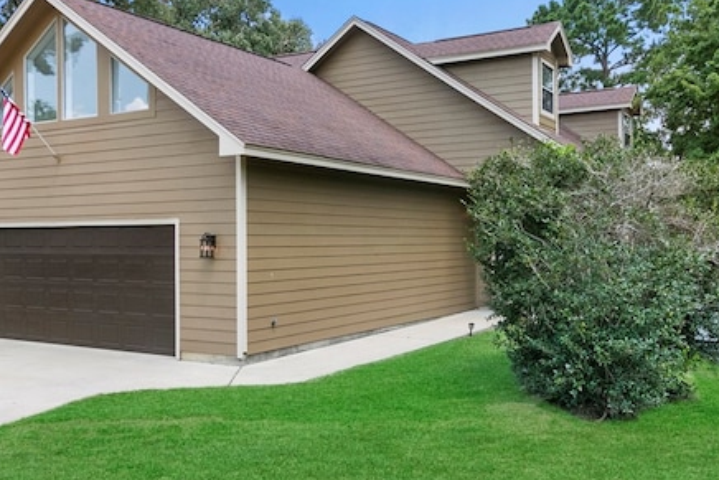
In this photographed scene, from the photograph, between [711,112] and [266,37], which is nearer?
[711,112]

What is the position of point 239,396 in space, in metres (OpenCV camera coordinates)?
(-1.17, 1.54, 7.02)

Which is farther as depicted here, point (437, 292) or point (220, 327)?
point (437, 292)

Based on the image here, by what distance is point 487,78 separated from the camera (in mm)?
16599

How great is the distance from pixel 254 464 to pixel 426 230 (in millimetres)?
9100

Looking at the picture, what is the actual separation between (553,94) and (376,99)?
424cm

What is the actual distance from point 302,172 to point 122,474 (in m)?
6.13

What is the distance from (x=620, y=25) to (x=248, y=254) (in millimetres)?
29026

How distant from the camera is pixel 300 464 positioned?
15.7 ft

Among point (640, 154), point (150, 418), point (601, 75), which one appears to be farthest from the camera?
point (601, 75)

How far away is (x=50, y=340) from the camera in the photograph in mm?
11281

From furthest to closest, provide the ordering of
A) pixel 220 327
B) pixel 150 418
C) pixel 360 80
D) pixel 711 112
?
pixel 360 80
pixel 711 112
pixel 220 327
pixel 150 418

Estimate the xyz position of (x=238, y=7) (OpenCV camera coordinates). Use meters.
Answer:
(-4.39, -8.45, 26.87)

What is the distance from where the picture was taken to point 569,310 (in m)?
5.95

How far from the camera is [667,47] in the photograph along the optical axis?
12504 millimetres

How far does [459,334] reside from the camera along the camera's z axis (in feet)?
37.9

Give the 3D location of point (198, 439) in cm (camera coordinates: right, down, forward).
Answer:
(-122, 152, 543)

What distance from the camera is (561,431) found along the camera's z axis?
17.8 ft

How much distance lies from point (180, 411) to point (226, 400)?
0.58 m

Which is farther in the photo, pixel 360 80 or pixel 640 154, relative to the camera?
pixel 360 80

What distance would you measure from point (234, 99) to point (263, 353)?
142 inches

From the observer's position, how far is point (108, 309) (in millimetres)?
10661

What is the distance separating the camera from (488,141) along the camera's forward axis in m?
15.0
